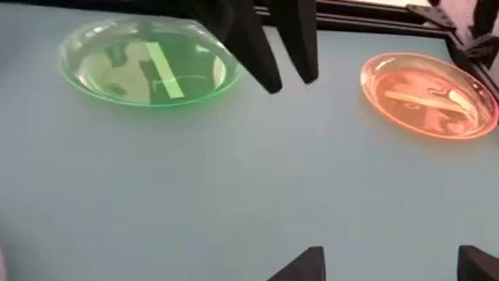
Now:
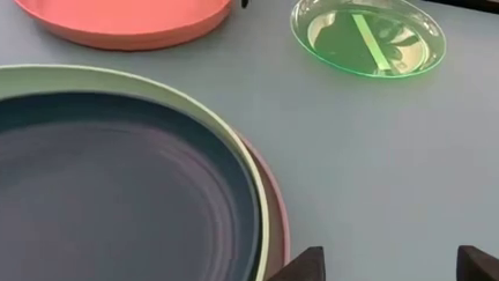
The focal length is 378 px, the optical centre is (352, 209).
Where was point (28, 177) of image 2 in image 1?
out of view
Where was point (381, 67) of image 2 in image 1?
[173, 96]
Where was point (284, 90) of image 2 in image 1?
[50, 135]
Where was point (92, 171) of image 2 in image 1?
out of view
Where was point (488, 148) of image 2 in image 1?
[286, 164]
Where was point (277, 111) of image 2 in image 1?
[37, 160]
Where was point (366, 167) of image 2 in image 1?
[145, 205]
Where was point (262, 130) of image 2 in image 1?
[14, 184]
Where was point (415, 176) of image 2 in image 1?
[202, 206]
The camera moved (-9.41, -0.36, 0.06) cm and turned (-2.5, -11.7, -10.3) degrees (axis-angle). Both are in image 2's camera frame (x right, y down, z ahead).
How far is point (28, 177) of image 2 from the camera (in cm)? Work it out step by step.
In image 1: out of view, so can't triangulate
Estimated depth ≈ 22.5 cm
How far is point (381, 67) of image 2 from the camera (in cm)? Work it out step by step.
In image 1: (173, 96)
Lens distortion: small
Corrected for the turn = (173, 96) rotated by (2.5, 11.7, 10.3) degrees = (281, 64)
Parallax in x = 281 − 381 = -100 px
Pixels from centre = 281 − 352 = -71 px
Depth = (focal length × move right − pixels from centre × move ahead) ÷ parallax = (378 × (-9.41) − (-71) × 0.06) ÷ (-100) = (-3556.98 − (-4.26)) ÷ (-100) = -3552.72 ÷ (-100) = 35.5 cm
